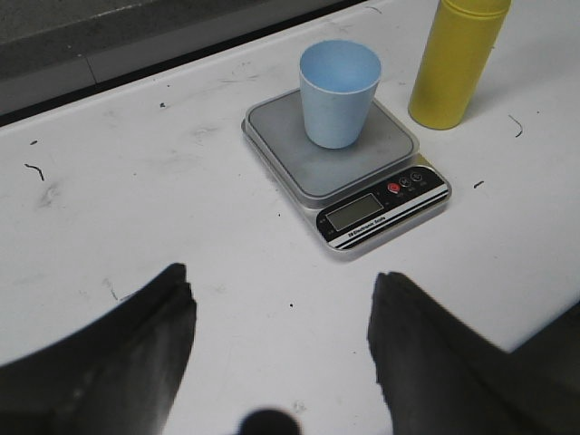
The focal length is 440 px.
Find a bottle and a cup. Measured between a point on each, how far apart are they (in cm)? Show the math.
Bottle: pixel (466, 26), depth ~ 41.7 cm
Cup: pixel (339, 68), depth ~ 43.4 cm
Offset across the image ~ 12.1 cm
Depth offset = 43.4 - 41.7 = 1.7 cm
Straight-line distance = sqrt(offset across the image**2 + depth offset**2) = sqrt(12.1**2 + 1.7**2) = 12.2 cm
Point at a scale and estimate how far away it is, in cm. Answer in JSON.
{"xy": [361, 194], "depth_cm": 43.5}
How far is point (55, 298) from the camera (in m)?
0.392
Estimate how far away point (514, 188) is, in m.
0.470
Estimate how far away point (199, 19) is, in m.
0.557
